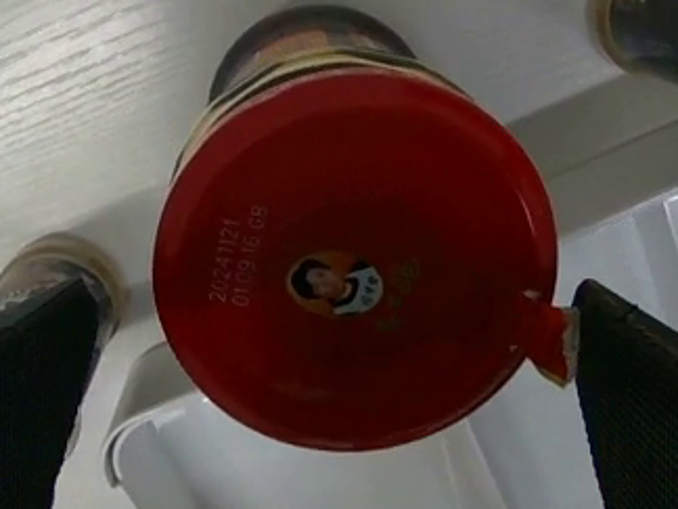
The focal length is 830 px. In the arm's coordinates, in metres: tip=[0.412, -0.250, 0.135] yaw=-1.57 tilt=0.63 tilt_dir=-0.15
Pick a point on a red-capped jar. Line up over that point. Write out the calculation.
Red-capped jar: pixel (356, 235)
Where the gripper would land: (326, 292)
Offset right in the picture: about 0.004 m
Offset up in the picture: about 0.016 m
Picture right, in the arm's axes = (cos(yaw), sin(yaw)) = (cos(-1.57), sin(-1.57)) = (0.001, -1.000)
Picture up, in the arm's axes = (-sin(yaw), cos(yaw)) = (1.000, 0.001)
Move = offset right * picture right + offset up * picture up = 0.004 * (0.001, -1.000) + 0.016 * (1.000, 0.001) = (0.016, -0.004) m
New position = tip + move = (0.412, -0.250) + (0.016, -0.004) = (0.428, -0.254) m
Length of the move = sqrt(0.016^2 + (-0.004)^2) = 0.016 m
Lined up already (within 0.02 m)? 0.016 < 0.02, so yes
